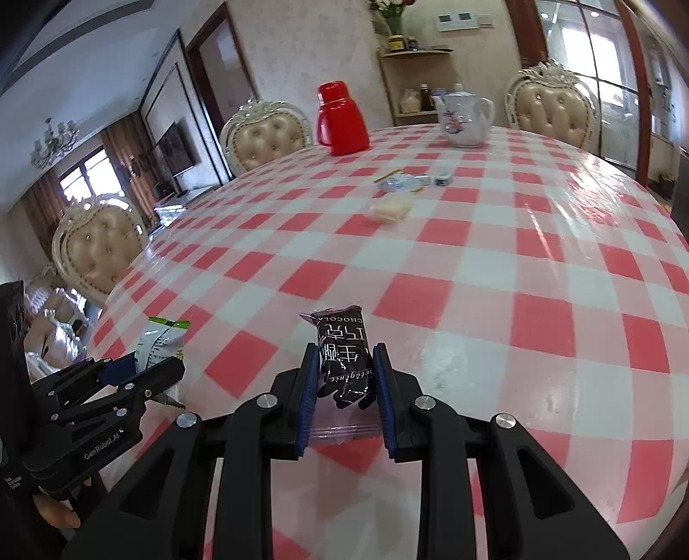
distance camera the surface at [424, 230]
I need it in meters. Its depth is about 0.299 meters.
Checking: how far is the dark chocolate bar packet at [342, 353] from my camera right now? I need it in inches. Looks like 4.6 inches.
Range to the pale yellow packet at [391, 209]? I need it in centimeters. It's roughly 31.8 centimeters from the lens.
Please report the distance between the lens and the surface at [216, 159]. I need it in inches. The camera is 98.0 inches from the surface at [216, 159].
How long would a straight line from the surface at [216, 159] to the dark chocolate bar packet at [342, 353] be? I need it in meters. ~3.137 meters
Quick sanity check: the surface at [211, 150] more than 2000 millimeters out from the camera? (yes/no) Yes.
